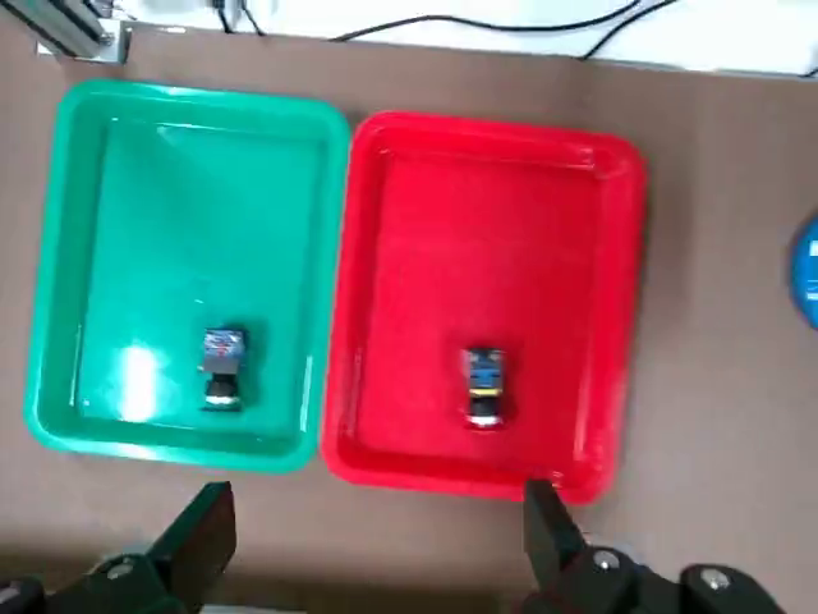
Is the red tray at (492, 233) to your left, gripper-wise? no
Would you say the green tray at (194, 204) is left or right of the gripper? left
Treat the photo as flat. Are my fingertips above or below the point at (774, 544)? above
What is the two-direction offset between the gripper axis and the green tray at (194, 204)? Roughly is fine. 20 centimetres left / 12 centimetres up
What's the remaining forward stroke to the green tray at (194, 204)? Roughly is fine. about 32 centimetres
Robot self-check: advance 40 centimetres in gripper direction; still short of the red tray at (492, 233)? no
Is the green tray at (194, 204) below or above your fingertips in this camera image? above
